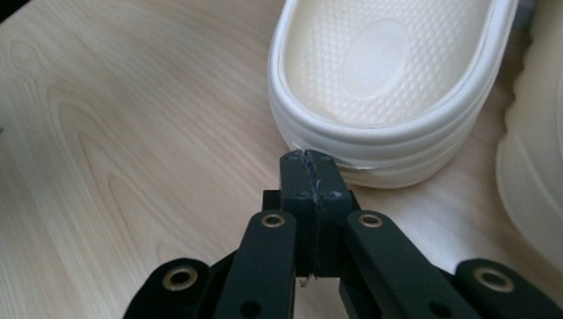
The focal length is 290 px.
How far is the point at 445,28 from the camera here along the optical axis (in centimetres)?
9.6

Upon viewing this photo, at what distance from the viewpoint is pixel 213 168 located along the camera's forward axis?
158 millimetres

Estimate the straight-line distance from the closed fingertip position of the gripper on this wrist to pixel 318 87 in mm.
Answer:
35

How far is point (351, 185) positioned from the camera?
0.120m

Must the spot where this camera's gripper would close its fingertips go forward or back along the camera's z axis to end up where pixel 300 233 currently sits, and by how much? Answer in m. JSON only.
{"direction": "back", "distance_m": 0.033}

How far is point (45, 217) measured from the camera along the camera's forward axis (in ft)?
0.566

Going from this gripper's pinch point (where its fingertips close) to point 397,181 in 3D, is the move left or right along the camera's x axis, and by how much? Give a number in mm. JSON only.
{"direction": "right", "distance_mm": 35}

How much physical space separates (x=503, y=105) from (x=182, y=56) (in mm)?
193

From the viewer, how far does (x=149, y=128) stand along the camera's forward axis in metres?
0.182

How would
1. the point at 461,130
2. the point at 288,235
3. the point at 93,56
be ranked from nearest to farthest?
the point at 288,235
the point at 461,130
the point at 93,56

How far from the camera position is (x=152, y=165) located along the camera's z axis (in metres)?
0.169

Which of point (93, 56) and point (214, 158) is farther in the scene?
point (93, 56)

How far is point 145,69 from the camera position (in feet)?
0.678

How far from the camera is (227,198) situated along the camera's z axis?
0.486 ft

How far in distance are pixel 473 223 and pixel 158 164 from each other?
0.526 ft

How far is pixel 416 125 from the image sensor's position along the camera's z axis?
0.273 ft

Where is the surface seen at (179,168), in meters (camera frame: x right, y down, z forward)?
(-0.057, 0.005, 0.163)

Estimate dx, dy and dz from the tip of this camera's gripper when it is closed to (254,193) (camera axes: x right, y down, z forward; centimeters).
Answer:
(-2.2, 1.1, 3.4)

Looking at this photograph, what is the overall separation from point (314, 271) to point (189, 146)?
11.4 centimetres

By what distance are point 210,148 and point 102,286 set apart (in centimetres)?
8.9

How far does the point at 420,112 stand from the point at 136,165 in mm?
155

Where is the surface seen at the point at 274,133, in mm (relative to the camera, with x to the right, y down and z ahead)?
(-4, -14, 158)

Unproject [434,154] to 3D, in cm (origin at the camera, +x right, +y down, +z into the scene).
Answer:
(4.9, -0.1, 9.2)

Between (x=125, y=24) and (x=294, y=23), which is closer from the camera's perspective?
(x=294, y=23)

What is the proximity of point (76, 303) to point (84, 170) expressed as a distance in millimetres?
78

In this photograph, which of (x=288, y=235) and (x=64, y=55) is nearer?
(x=288, y=235)

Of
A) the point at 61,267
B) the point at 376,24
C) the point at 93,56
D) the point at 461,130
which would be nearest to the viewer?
the point at 461,130
